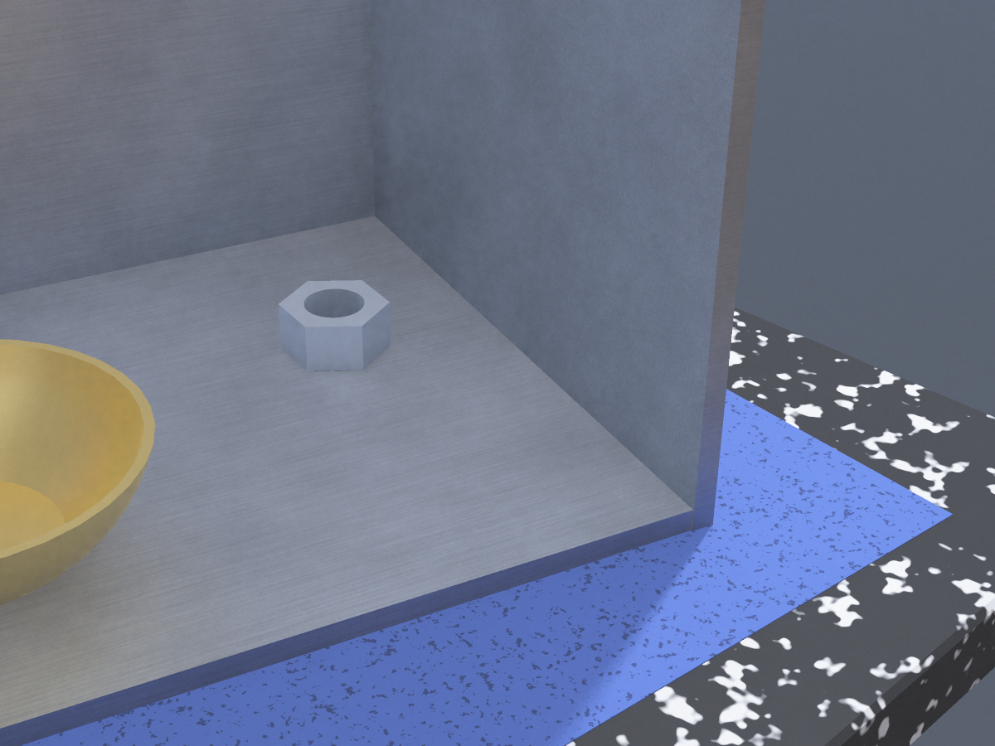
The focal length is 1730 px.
Tell me which of the spot at (817,431) and the spot at (910,365) is more distant from the lens.
Answer: the spot at (910,365)
What's the as-the-crow-flies distance from the spot at (424,200) to the nut near (334,325)? Use inches.
Answer: ~3.3 inches
Tell me how far into the scene the spot at (31,46) sits, measured from the camera. Use inches.
Answer: ~22.6 inches
How far is the spot at (725,128) located from the spot at (752,113)? Use inches.
Answer: ~0.3 inches
